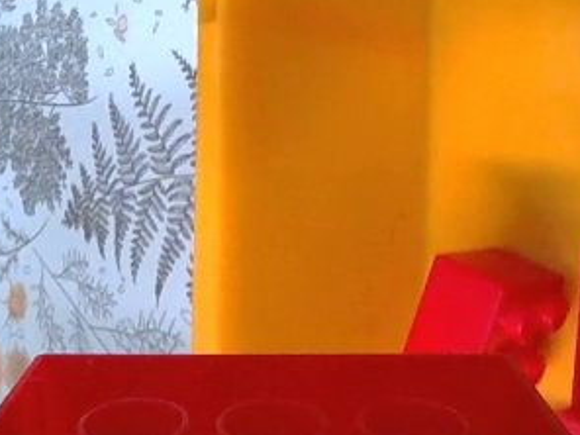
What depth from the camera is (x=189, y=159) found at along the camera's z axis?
0.298 metres

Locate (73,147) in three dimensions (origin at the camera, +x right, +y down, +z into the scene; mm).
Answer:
(-102, -33, 357)

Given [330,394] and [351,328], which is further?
[351,328]

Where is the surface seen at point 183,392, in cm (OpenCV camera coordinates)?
(-1.3, 2.2, 9.5)

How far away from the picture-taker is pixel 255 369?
97 millimetres

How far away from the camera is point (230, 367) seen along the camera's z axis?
0.097 m

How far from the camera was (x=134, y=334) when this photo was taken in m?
0.325

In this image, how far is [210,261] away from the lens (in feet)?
0.551

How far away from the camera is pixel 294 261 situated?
0.182m

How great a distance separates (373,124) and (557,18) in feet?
0.170

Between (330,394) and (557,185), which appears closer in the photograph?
(330,394)

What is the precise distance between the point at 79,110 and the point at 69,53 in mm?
29

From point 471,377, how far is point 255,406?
1.13 inches

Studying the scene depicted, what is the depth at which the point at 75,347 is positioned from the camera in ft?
1.178

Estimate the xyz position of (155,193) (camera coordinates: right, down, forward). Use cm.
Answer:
(-5.5, -1.0, 31.3)

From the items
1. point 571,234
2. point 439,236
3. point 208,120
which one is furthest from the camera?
point 439,236

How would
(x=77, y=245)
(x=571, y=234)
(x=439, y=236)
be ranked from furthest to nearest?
1. (x=77, y=245)
2. (x=439, y=236)
3. (x=571, y=234)

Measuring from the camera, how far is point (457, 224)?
0.213 m

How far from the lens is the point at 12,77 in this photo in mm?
399

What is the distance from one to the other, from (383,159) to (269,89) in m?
0.045

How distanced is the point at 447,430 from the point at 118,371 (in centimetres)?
4.1

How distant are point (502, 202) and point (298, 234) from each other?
0.058 m

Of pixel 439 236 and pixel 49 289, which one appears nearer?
pixel 439 236
